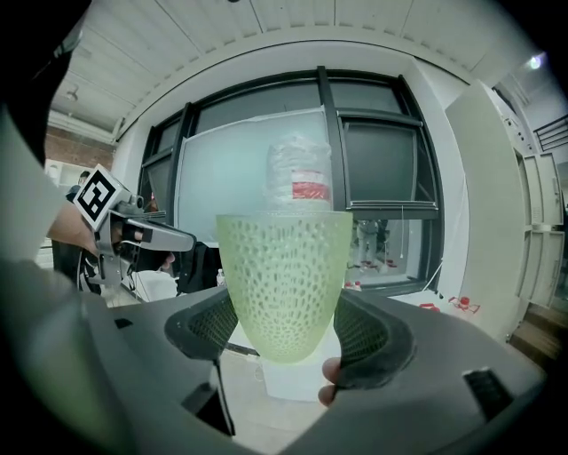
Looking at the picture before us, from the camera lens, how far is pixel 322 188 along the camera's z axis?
1.484ft

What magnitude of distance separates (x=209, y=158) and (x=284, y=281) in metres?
1.598

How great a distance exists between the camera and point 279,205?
44.9cm

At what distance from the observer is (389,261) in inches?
42.17

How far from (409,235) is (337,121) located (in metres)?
1.228

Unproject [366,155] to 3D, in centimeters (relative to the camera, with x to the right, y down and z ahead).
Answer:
(68.7, -58.0, 97.1)

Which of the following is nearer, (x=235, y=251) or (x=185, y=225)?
(x=235, y=251)

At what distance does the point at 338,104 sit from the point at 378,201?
1.041 meters

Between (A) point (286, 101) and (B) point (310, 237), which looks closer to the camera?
(B) point (310, 237)

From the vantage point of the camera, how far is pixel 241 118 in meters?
1.233

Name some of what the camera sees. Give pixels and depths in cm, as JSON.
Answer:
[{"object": "bottle", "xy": [301, 186], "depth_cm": 42.8}]

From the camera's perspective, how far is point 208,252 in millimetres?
1086

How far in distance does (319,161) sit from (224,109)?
67.15 inches

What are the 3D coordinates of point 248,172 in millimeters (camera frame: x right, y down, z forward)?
(-327, -462, 1144)

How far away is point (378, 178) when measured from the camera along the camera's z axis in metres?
0.968

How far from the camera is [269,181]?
1.596 ft

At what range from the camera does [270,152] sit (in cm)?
47.0

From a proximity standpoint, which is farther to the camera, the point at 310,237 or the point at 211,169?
the point at 211,169
